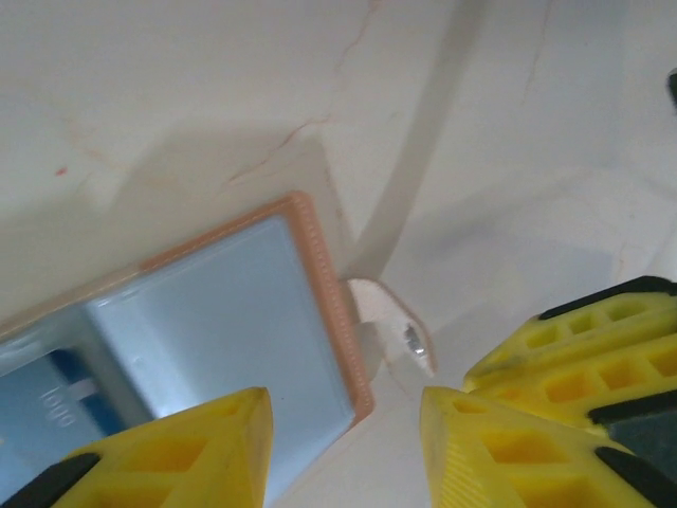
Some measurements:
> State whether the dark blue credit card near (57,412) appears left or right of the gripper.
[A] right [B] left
[B]
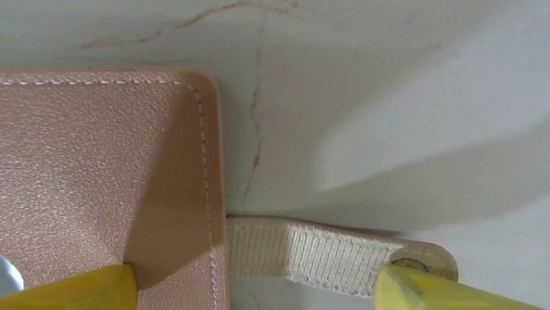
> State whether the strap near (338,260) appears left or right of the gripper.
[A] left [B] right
[B]
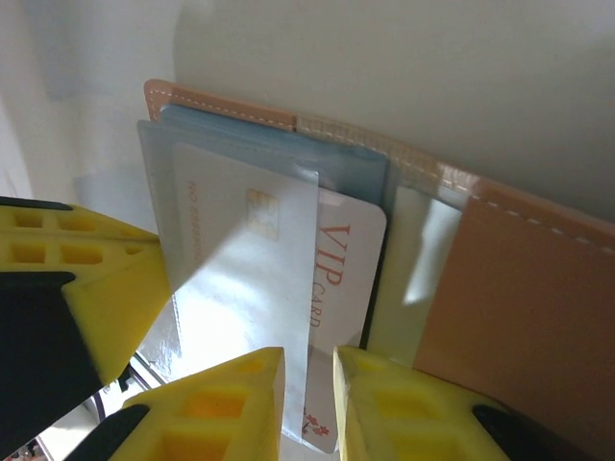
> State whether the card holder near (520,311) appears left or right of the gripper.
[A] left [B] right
[B]
